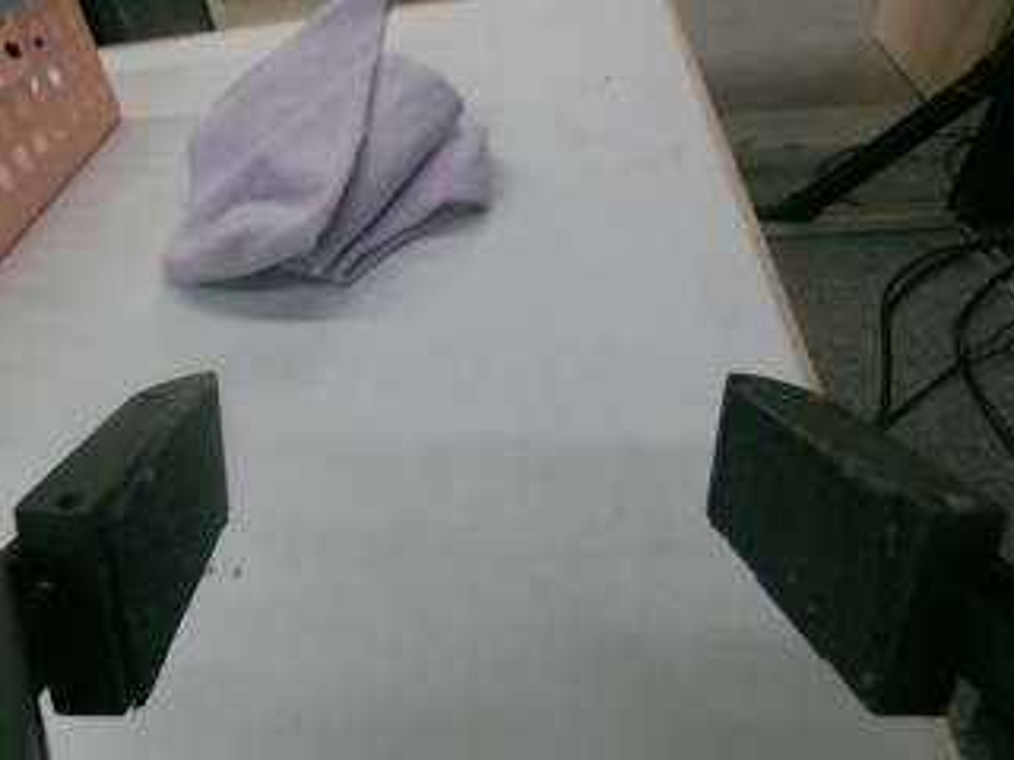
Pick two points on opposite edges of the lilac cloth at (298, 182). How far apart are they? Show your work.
True size ~ 11.0 cm
Opposite edges: (166, 277), (442, 80)
Size in pixels = sqrt((442 - 166)**2 + (277 - 80)**2) = 339 px
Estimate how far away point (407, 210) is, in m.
0.217
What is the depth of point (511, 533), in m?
0.143
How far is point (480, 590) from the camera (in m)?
0.136
